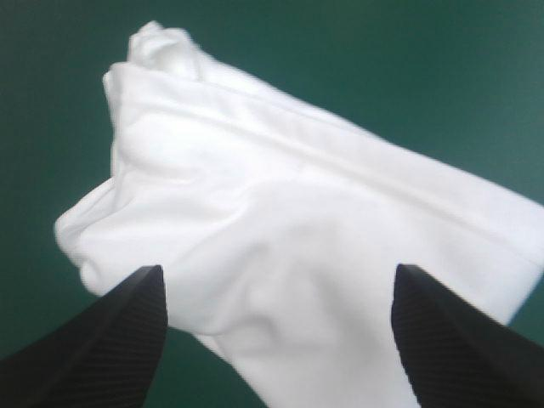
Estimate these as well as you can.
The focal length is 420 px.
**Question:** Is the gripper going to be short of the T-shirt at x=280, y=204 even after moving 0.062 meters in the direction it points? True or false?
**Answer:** True.

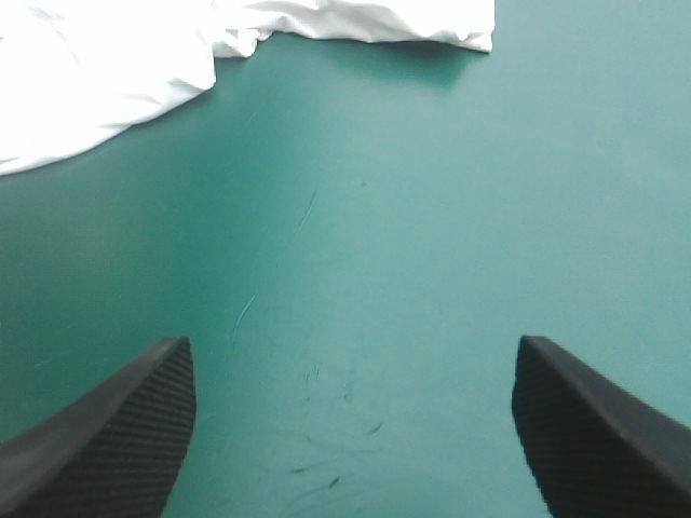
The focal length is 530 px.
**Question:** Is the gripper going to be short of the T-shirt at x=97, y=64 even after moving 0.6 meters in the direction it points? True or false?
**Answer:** False.

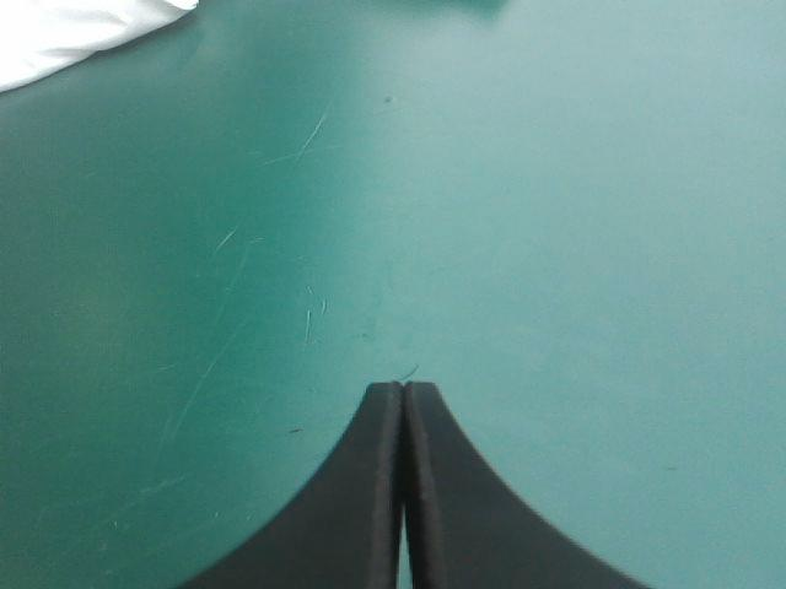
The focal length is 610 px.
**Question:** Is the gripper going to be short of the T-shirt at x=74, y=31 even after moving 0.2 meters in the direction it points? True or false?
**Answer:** True.

